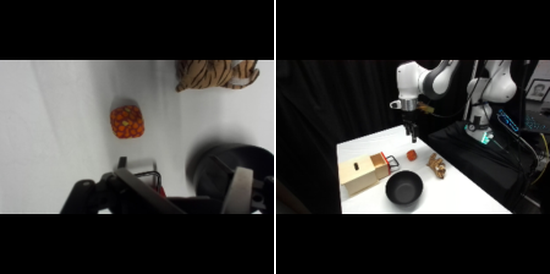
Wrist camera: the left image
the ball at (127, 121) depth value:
25.8 centimetres
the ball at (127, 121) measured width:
6.0 centimetres
